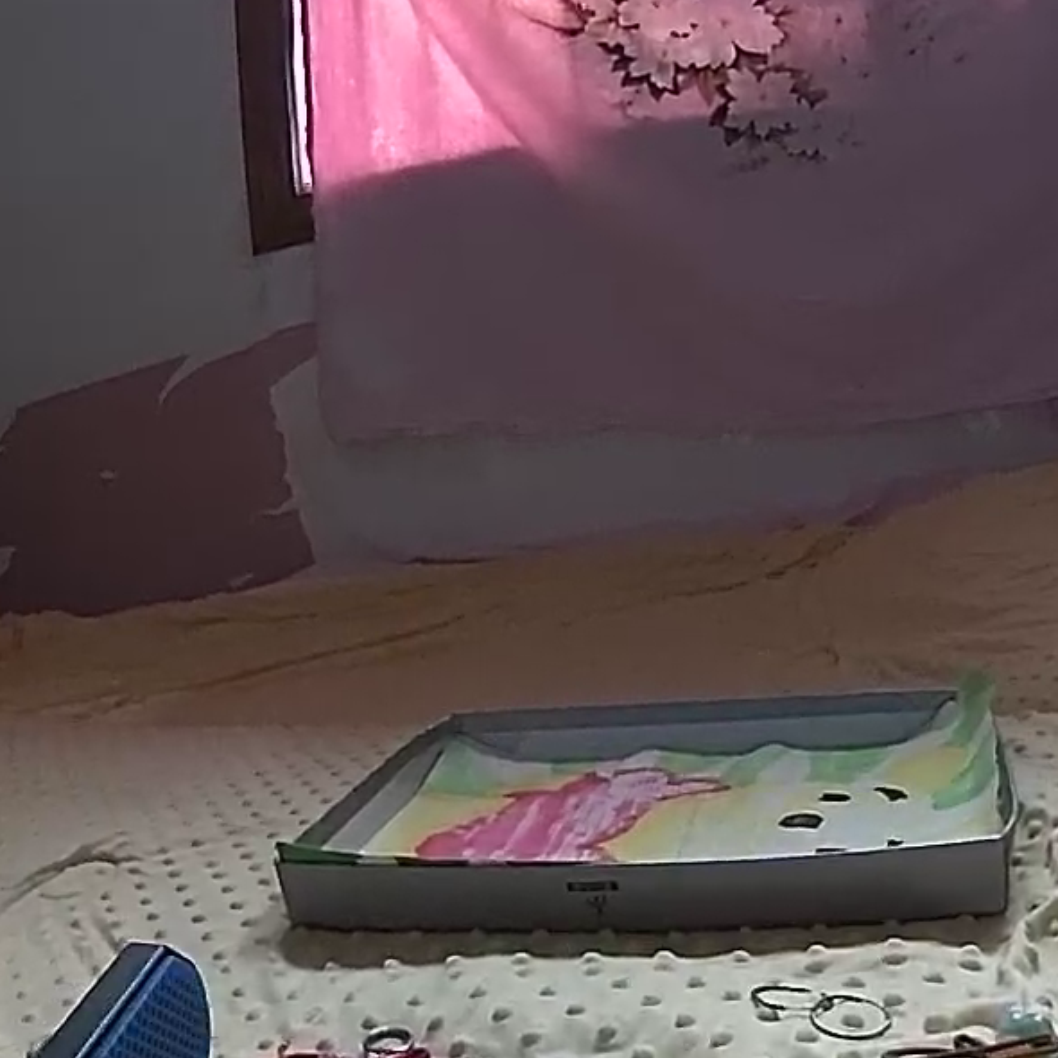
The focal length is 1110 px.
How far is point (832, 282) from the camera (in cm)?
129.4
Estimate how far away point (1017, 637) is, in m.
0.845
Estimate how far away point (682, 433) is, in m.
1.386
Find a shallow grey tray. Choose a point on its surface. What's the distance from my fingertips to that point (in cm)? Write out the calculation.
Where the fingertips would meet: at (673, 943), depth ≈ 12.9 cm
Shallow grey tray: at (655, 888), depth ≈ 46.5 cm
Forward = object depth − fingertip depth = 46.5 − 12.9 = 33.6 cm
Right of the fingertips ≈ -0.5 cm
Down from the fingertips ≈ 7.0 cm
Total distance = √(forward² + right² + down²) = √(33.6² + (-0.5)² + 7.0²) = 34.3 cm
